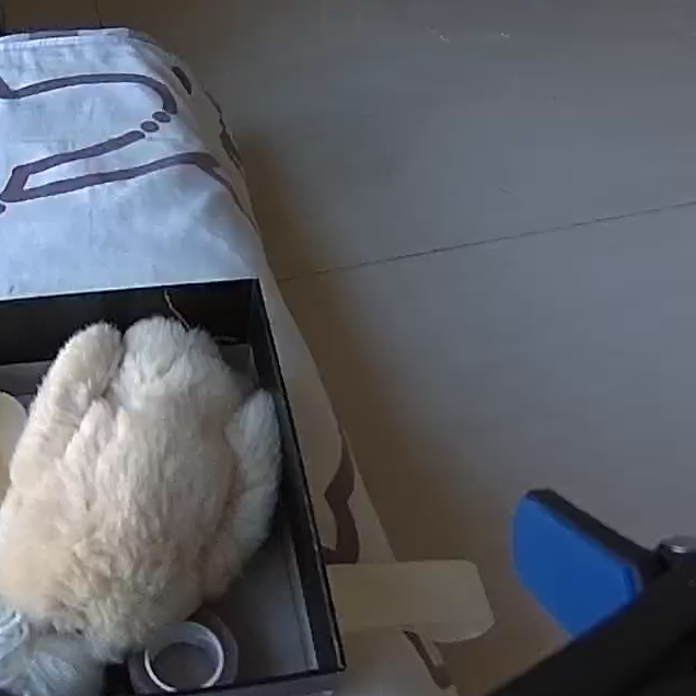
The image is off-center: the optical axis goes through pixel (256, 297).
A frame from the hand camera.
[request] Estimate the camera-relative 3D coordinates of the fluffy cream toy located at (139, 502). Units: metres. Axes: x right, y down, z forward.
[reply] (-0.041, 0.072, 0.279)
